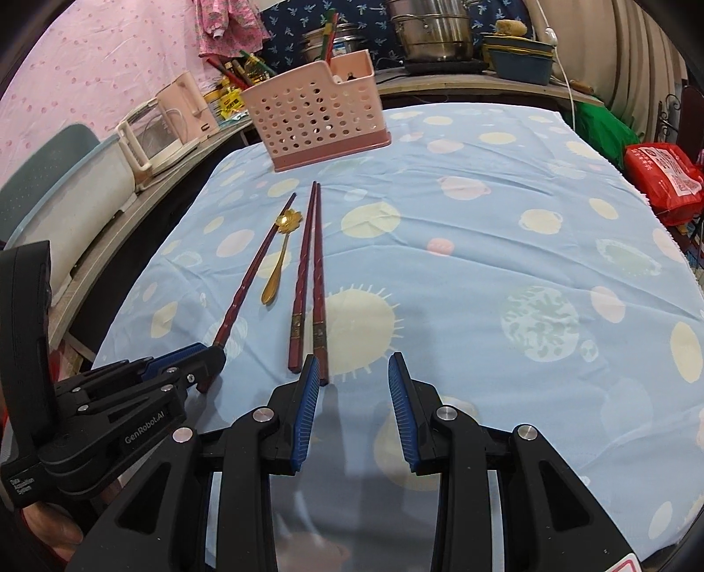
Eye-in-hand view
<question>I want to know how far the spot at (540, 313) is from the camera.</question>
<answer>134mm</answer>
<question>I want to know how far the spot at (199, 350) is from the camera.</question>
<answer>171mm</answer>
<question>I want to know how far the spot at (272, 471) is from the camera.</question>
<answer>64mm</answer>
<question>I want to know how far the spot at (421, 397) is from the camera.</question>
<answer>88mm</answer>
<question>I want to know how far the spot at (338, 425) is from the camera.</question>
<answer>130mm</answer>
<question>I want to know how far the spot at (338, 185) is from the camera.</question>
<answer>290mm</answer>
